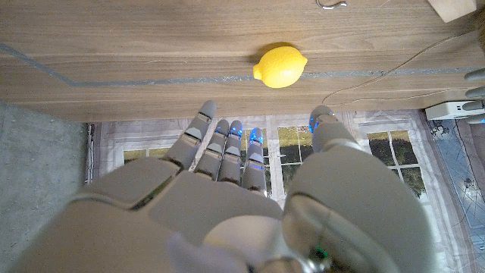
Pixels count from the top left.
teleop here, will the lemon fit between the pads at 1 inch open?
no

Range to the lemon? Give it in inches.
about 10 inches

